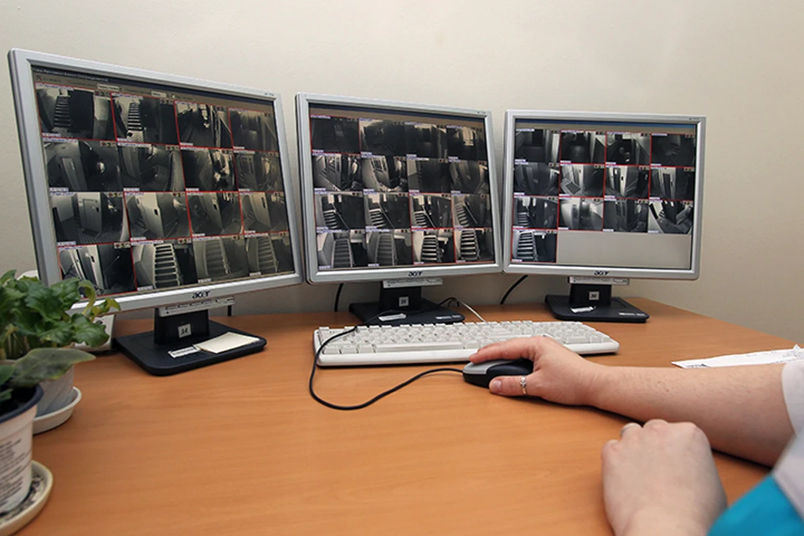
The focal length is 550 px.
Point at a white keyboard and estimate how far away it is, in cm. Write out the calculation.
Pixel: (445, 340)
Edge pixels: (315, 347), (614, 340)
Size in the image = √((614 − 315)² + (347 − 340)²) = 299 px
Physical size ≈ 43.1 cm
Distance from the camera = focal length × physical size ÷ size in the image = 550 × 43.1 ÷ 299 = 79.3 cm
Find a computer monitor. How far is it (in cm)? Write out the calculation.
Pixel: (157, 195)
Edge pixels: (18, 49), (265, 343)
Size in the image = √((265 − 18)² + (343 − 49)²) = 384 px
Physical size ≈ 52.8 cm
Distance from the camera = focal length × physical size ÷ size in the image = 550 × 52.8 ÷ 384 = 75.6 cm
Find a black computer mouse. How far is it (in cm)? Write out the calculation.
Pixel: (496, 370)
Edge pixels: (463, 375), (533, 364)
Size in the image = √((533 − 463)² + (375 − 364)²) = 71 px
Physical size ≈ 8.8 cm
Distance from the camera = focal length × physical size ÷ size in the image = 550 × 8.8 ÷ 71 = 68.2 cm
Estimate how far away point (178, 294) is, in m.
0.754
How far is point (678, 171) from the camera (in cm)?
107.3
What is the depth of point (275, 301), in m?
1.049
